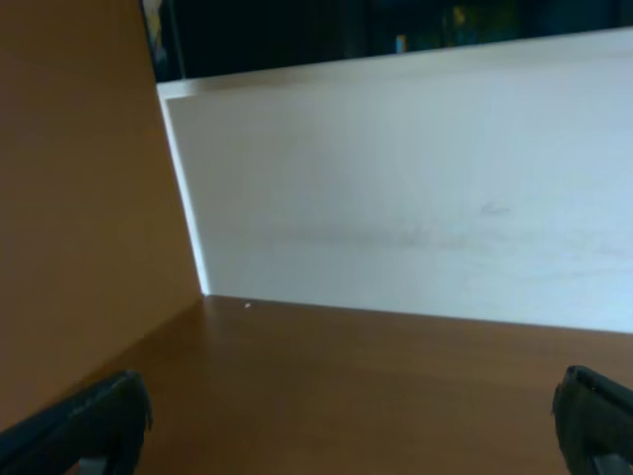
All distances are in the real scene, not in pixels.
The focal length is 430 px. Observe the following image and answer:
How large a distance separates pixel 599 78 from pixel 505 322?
34.5 centimetres

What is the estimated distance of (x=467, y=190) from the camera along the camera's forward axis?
0.577 m

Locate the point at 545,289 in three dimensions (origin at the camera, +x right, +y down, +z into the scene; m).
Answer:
(0.322, 0.073, 0.574)

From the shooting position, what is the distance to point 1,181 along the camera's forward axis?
522 mm

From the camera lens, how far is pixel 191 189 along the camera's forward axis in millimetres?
773

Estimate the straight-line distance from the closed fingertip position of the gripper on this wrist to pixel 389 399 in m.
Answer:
0.423

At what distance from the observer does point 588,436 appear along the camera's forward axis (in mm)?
78

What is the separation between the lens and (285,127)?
66.1 centimetres

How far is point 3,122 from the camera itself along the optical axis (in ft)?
1.714

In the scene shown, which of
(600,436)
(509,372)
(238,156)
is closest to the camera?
(600,436)

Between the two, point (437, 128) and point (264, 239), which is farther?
point (264, 239)

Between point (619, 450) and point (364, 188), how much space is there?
58.1 centimetres

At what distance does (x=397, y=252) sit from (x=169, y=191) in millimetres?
400

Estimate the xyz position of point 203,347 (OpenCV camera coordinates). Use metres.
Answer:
(-0.165, 0.163, 0.649)

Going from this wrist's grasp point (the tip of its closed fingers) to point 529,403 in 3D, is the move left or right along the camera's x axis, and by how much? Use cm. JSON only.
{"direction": "right", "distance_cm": 22.4}

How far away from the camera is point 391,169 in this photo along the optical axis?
0.613m

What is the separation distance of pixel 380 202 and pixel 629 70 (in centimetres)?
34.7

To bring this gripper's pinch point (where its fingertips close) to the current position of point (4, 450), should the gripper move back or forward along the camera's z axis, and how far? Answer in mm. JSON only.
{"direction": "back", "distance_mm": 31}

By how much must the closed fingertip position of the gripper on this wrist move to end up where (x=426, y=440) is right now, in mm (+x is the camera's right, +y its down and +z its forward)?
(102, 168, 322)

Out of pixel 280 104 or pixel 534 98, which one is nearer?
pixel 534 98

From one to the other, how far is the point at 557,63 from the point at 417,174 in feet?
0.717

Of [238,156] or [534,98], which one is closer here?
[534,98]

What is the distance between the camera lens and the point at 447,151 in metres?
0.570

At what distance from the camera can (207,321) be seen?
28.71 inches

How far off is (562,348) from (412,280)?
22.7cm

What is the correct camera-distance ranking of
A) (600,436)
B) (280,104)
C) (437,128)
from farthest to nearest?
(280,104)
(437,128)
(600,436)

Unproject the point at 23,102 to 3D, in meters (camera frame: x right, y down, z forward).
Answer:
(-0.348, -0.161, 0.541)
